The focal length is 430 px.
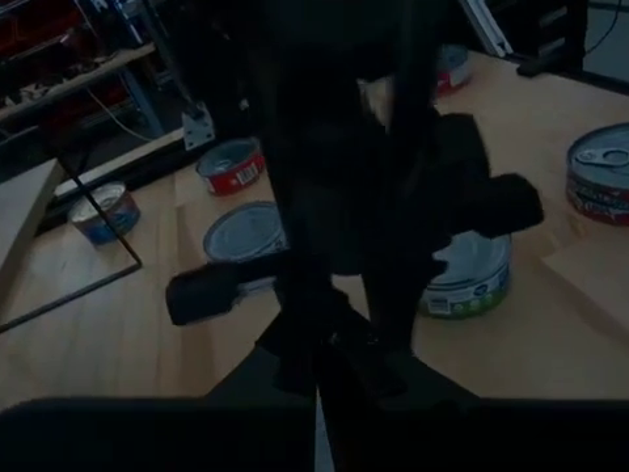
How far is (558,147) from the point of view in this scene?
400mm

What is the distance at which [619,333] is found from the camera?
252mm

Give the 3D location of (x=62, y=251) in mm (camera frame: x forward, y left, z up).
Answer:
(551, 344, -21)

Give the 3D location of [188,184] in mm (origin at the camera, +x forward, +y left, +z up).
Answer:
(586, 178, 73)

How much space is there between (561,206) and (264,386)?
348mm

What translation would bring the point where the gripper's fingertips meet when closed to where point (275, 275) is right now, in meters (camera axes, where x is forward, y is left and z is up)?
(0.088, 0.020, 0.001)

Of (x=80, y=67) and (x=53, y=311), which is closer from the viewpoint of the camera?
(x=53, y=311)

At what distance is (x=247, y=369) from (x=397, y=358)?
2.5cm

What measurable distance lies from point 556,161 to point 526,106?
0.114 m

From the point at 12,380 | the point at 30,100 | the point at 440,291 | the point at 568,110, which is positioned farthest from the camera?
the point at 30,100

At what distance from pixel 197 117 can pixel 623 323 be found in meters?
0.640

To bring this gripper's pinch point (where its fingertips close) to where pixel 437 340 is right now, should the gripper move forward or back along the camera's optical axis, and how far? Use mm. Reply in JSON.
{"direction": "forward", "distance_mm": 174}

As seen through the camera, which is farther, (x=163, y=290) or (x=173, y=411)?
(x=163, y=290)

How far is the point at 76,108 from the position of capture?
9.885 feet

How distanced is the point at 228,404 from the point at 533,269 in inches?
12.31

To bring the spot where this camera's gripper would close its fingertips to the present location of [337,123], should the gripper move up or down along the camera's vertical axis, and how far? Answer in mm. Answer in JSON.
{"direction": "up", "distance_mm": 59}

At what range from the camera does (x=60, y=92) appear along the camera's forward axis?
7.706ft

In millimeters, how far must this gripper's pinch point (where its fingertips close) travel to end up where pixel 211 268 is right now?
95

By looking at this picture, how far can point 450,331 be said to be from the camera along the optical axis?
0.286 m

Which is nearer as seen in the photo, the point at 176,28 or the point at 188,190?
the point at 176,28

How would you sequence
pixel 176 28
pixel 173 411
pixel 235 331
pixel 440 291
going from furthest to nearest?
pixel 176 28, pixel 235 331, pixel 440 291, pixel 173 411

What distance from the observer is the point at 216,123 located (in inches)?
24.73

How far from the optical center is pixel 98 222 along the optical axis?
20.10 inches

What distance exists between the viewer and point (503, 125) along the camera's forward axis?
0.455 meters

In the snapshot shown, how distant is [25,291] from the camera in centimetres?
49.9

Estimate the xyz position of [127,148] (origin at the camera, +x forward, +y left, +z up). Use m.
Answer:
(3.004, 1.365, 0.636)

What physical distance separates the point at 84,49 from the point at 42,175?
2812 mm
